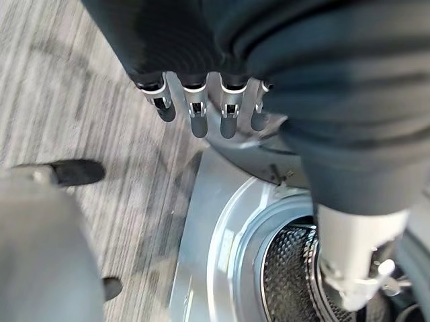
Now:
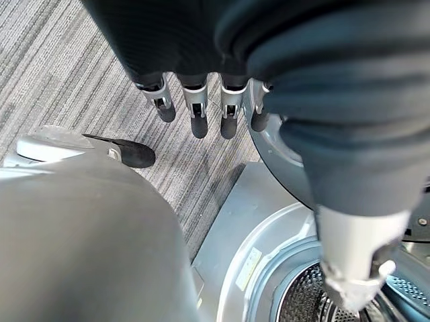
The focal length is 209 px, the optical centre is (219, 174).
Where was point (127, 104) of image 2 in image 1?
[54, 121]
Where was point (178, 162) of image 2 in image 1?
[132, 167]
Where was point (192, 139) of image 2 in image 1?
[139, 139]
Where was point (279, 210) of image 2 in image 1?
[240, 187]
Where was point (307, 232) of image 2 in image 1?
[267, 202]
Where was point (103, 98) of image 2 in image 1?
[24, 122]
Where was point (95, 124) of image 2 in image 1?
[25, 152]
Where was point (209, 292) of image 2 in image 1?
[198, 282]
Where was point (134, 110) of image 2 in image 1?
[63, 126]
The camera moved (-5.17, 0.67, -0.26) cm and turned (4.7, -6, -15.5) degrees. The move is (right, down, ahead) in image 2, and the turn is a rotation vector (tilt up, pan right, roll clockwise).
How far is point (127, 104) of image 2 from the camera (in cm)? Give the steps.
Same point in image 1: (54, 121)
Lens distortion: small
Without the rotation = (54, 121) rotated by (-4.7, 6, 15.5) degrees = (106, 106)
Parallax in x = 106 - 127 = -21 px
Pixels from centre = 106 - 219 = -113 px
Depth = (focal length * move right - pixels from centre * move ahead) / parallax = (209 * (-5.17) - (-113) * (-0.26)) / (-21) = (-1080.53 - 29.38) / (-21) = -1109.91 / (-21) = 52.9 cm
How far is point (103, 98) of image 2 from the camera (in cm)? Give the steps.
Same point in image 1: (24, 122)
Lens distortion: small
Without the rotation = (24, 122) rotated by (-4.7, 6, 15.5) degrees = (81, 101)
Parallax in x = 81 - 103 = -22 px
Pixels from centre = 81 - 219 = -138 px
Depth = (focal length * move right - pixels from centre * move ahead) / parallax = (209 * (-5.17) - (-138) * (-0.26)) / (-22) = (-1080.53 - 35.88) / (-22) = -1116.41 / (-22) = 50.7 cm
